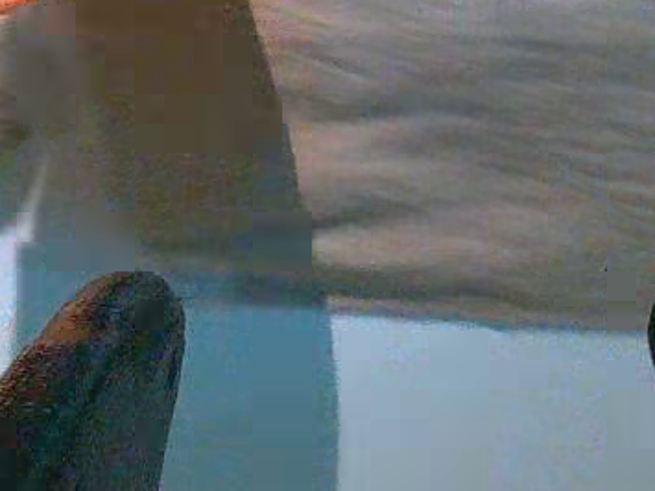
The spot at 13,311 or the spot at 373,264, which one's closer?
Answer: The spot at 373,264.
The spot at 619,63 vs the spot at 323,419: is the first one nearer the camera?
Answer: Yes.
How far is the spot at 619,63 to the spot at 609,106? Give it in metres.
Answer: Approximately 0.019 meters.
